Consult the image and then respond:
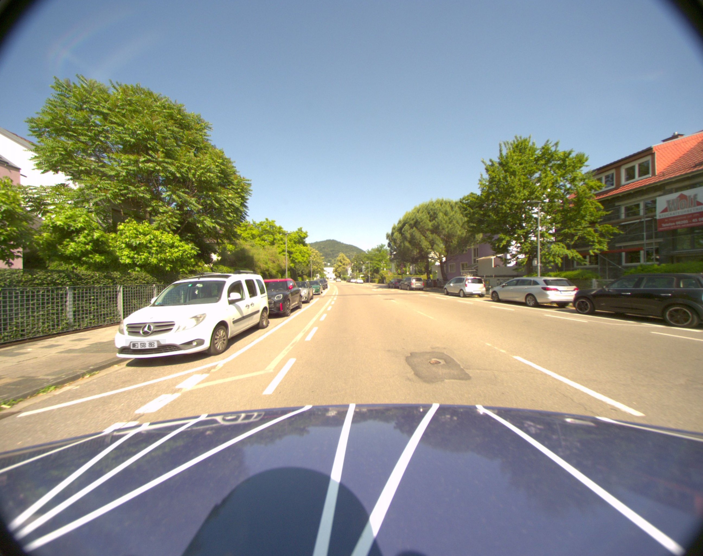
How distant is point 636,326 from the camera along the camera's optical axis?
7.82 meters

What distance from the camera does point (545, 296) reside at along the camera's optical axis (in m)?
11.2

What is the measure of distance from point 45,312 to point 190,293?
3589 millimetres

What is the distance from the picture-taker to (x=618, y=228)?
56.8 feet

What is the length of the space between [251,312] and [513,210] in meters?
18.4

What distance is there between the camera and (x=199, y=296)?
672cm

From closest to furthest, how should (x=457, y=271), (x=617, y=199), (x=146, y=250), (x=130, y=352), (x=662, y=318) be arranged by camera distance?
(x=130, y=352)
(x=662, y=318)
(x=146, y=250)
(x=617, y=199)
(x=457, y=271)

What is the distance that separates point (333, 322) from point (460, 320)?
15.4 ft

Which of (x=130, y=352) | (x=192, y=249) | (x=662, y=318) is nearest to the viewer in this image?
(x=130, y=352)

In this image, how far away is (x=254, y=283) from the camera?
7663mm

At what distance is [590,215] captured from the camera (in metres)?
16.3

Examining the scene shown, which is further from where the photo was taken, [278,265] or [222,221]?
[278,265]

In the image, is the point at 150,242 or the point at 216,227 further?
the point at 216,227

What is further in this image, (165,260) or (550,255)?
(550,255)

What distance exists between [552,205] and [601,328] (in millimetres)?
11938

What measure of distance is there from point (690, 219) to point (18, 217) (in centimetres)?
2735

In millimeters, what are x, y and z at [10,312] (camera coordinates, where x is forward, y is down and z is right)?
(5726, 735, -7952)

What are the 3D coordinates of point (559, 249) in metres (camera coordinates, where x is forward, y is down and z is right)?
(15.73, -1.99, 13.13)

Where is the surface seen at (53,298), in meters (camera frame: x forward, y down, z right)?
(6.54, 0.47, -7.94)

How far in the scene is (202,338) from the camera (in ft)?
15.7

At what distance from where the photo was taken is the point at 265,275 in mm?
22043

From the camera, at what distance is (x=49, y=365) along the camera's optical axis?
198 inches

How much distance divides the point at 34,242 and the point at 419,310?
12.9m
